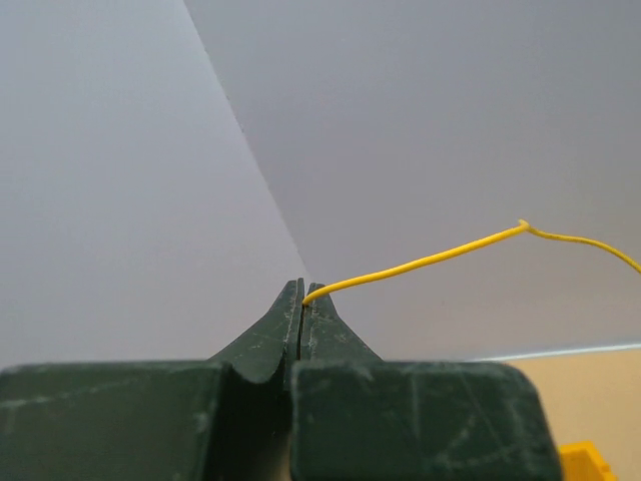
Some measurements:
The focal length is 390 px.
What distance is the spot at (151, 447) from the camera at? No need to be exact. 3 cm.
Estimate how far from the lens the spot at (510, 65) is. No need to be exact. 46 cm.
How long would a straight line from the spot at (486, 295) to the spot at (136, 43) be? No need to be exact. 63 cm.
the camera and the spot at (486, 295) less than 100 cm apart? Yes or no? Yes.
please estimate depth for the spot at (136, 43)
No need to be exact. 52 cm.
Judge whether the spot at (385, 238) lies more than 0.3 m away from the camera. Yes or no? Yes.
